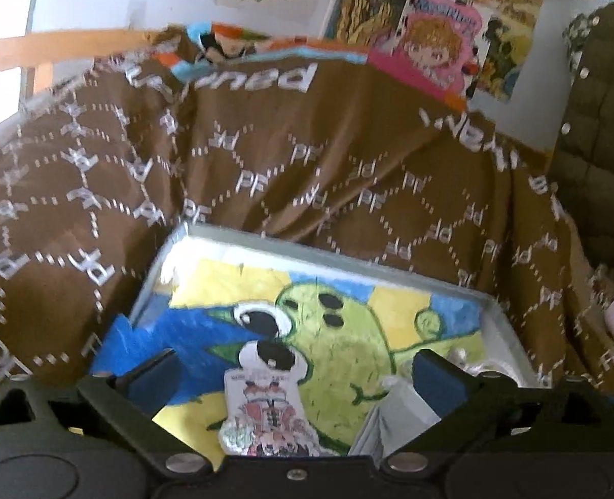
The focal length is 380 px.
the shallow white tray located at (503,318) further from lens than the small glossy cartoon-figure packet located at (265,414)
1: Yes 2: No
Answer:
1
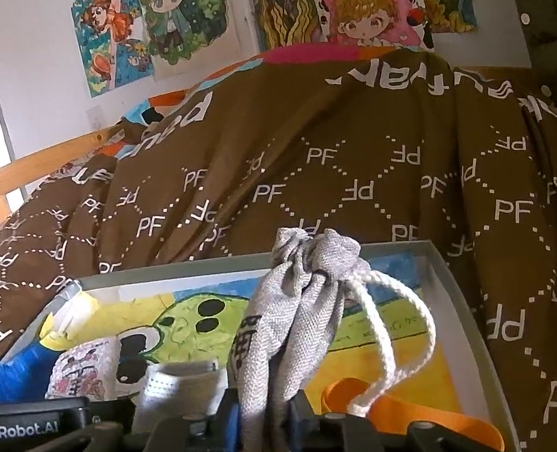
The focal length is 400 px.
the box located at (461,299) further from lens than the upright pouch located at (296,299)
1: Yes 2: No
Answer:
1
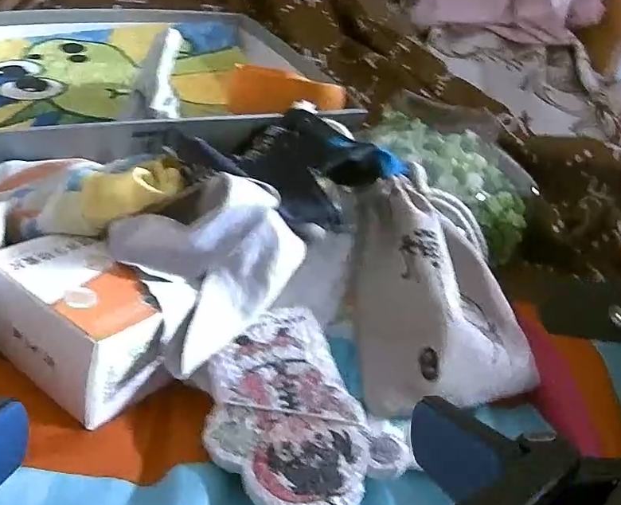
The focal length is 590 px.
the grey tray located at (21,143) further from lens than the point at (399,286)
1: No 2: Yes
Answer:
2
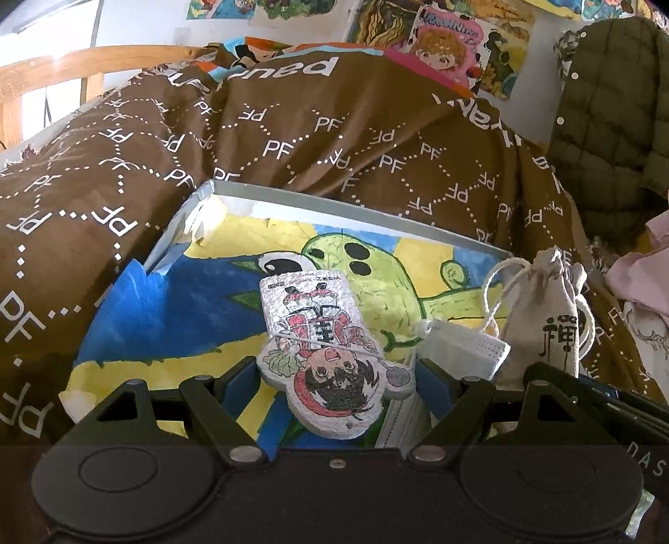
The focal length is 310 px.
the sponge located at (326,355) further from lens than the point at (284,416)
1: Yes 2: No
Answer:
2
